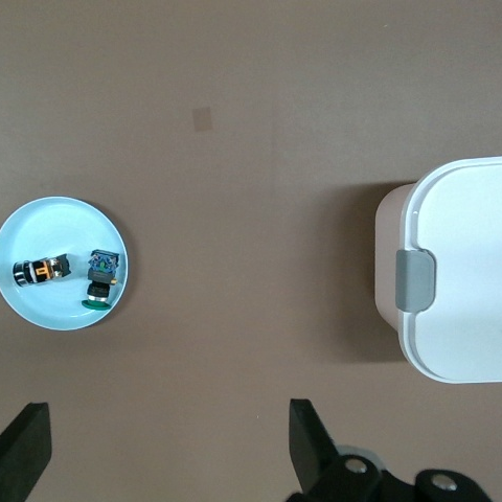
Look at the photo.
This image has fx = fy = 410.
sideways offset of the light blue plate located at (49, 227) from fingertips:
19.4 centimetres to the left
tool-frame move to the component located at (28, 272):
21.2 centimetres to the left, 0.8 centimetres up, 36.9 centimetres forward
the light blue plate located at (49, 227) ahead of fingertips along the approach axis:
39.9 centimetres
